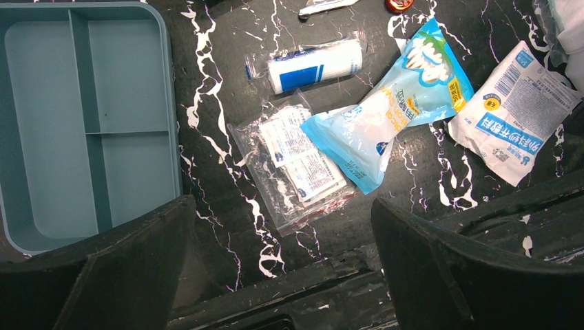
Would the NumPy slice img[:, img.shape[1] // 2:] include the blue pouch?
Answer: yes
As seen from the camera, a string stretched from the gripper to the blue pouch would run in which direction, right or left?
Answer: right
